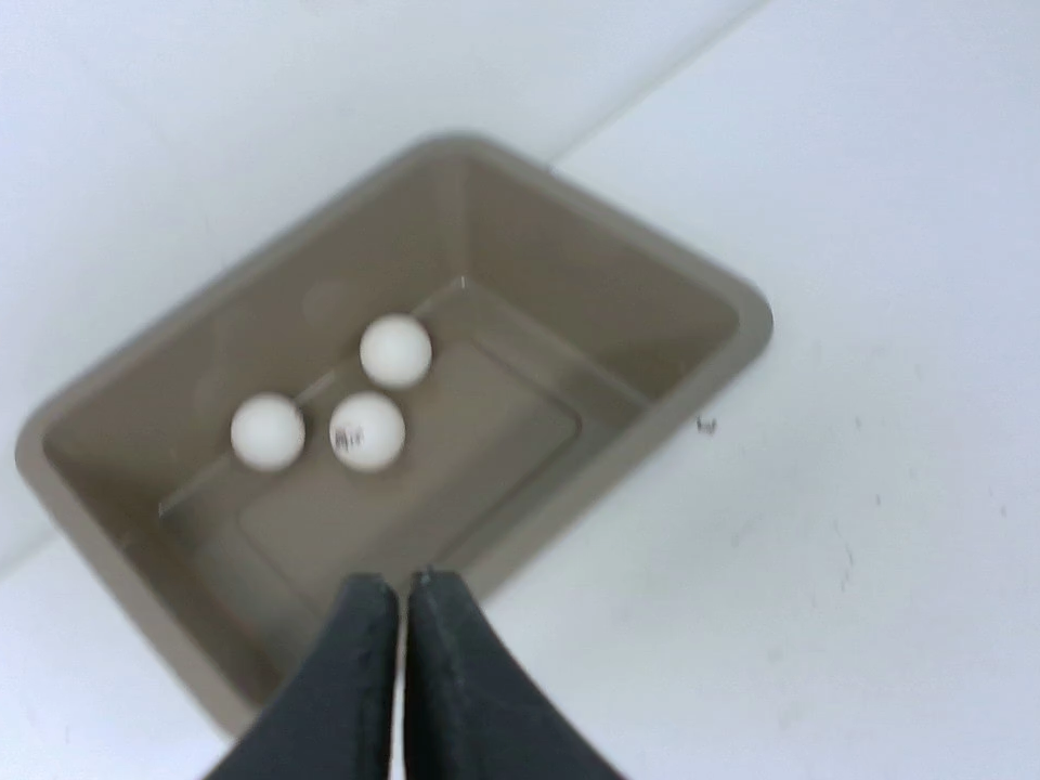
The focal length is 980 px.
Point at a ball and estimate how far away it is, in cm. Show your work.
Position in the image: (367, 420)
Opposite edges: (367, 392), (367, 471)
Size in pixels = 471 - 392 = 79 px
True size ~ 4.1 cm
Depth = focal length * true size / size in pixels = 980 * 4.1 / 79 = 50.9 cm
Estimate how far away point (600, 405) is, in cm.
53.0
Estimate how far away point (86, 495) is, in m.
0.461
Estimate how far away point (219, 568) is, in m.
0.509
